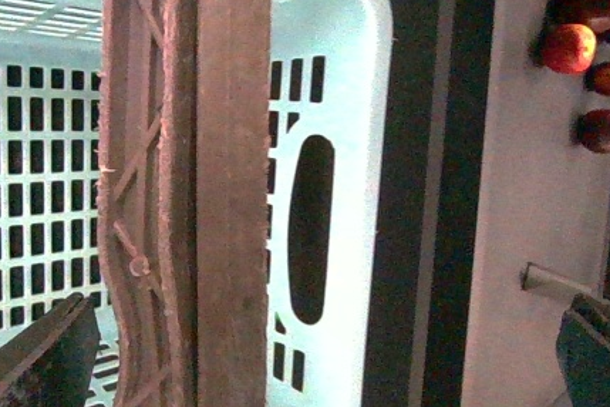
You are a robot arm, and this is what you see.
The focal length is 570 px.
If I wanted my jaws lined up with the brown handles at (189, 214), how far would I slide sideways in cm? Digits only. Use signs: + is left.

2.2

